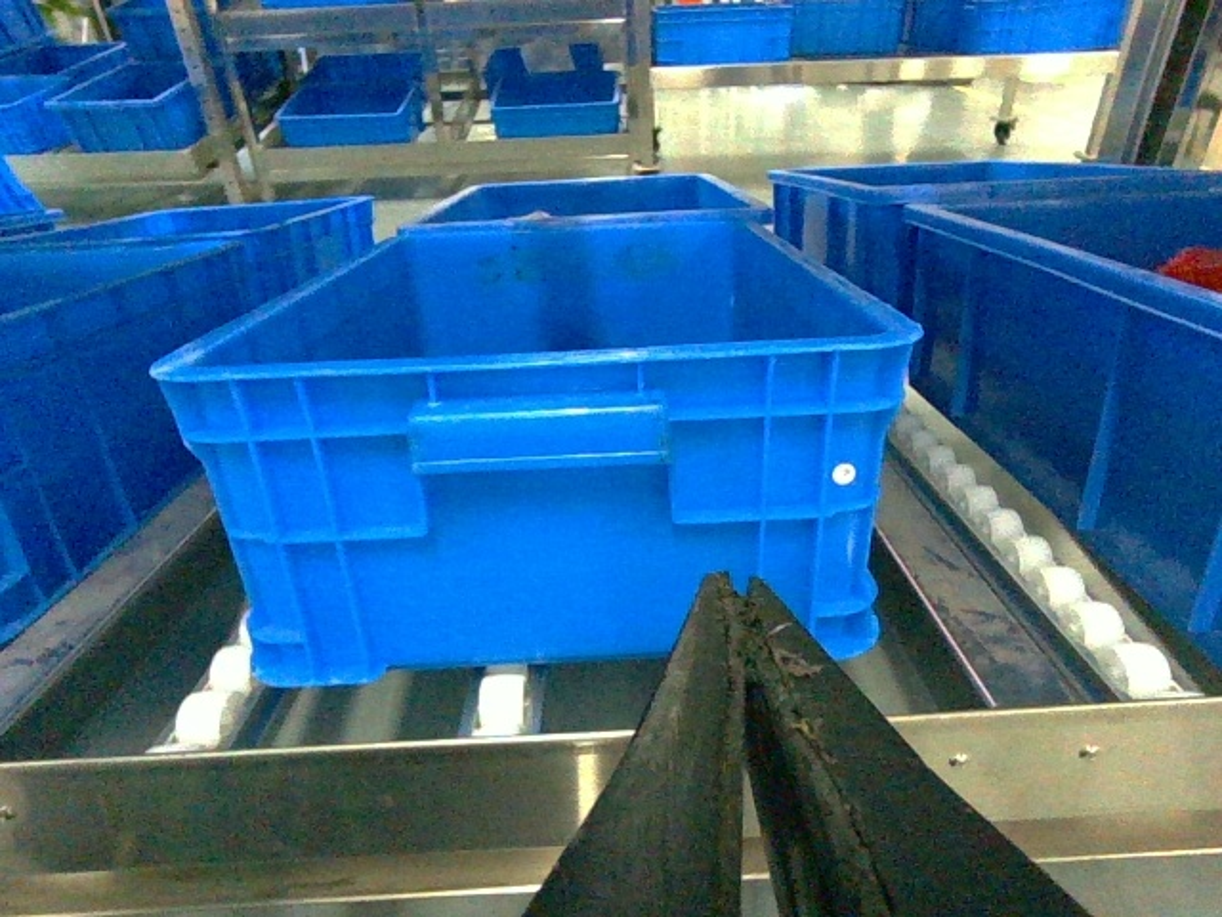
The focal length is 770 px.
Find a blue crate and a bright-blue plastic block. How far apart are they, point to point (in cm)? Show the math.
Blue crate: at (499, 438), depth ~ 30.4 cm
Bright-blue plastic block: at (642, 195), depth ~ 110.3 cm
Offset across the image ~ 39.9 cm
Depth offset = 110.3 - 30.4 = 79.9 cm
Straight-line distance = sqrt(offset across the image**2 + depth offset**2) = sqrt(39.9**2 + 79.9**2) = 89.3 cm
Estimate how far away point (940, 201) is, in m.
0.731
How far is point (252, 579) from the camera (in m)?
0.352
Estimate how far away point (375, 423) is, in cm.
31.3
